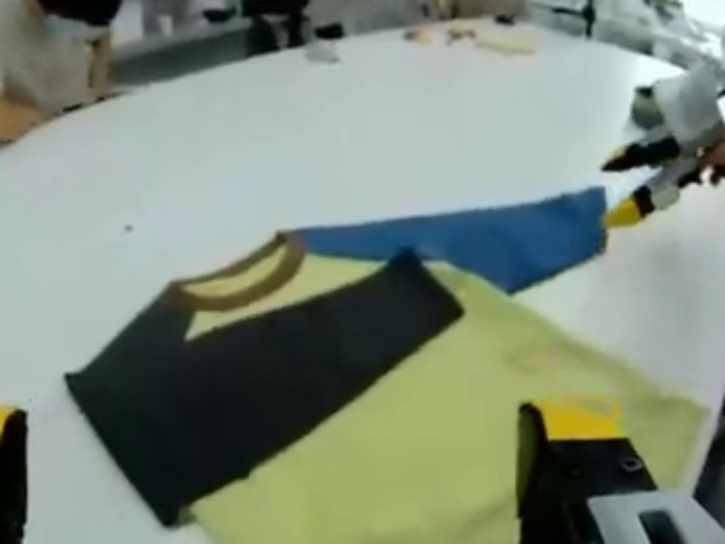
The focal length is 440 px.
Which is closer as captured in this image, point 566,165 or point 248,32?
point 566,165

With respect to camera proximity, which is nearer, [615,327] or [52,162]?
[615,327]

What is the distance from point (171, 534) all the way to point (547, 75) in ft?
3.87

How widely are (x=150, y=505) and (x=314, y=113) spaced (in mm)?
669

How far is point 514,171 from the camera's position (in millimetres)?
584

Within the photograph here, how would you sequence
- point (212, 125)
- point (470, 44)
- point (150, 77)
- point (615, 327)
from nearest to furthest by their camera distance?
point (615, 327), point (212, 125), point (470, 44), point (150, 77)

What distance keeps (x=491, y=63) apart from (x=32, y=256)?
112.2cm

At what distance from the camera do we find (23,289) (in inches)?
14.49

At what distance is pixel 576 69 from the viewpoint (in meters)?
1.09

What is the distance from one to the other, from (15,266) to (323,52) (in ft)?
2.98

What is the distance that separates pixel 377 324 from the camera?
0.36 metres

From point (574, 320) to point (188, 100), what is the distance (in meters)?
0.82

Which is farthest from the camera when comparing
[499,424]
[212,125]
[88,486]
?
[212,125]

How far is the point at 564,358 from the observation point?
0.34m

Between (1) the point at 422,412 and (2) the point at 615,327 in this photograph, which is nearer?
(1) the point at 422,412

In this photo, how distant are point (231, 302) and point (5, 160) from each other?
25.43 inches

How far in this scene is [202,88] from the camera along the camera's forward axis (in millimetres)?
893

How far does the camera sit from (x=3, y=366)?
11.48 inches

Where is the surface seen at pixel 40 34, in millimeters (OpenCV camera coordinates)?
(-727, -551, 716)

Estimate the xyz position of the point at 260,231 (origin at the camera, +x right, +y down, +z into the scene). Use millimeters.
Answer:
(-108, -43, 462)

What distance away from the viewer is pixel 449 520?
0.789 ft

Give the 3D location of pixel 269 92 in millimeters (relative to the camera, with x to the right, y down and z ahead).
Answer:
(-184, -370, 846)

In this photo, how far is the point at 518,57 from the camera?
1.13m
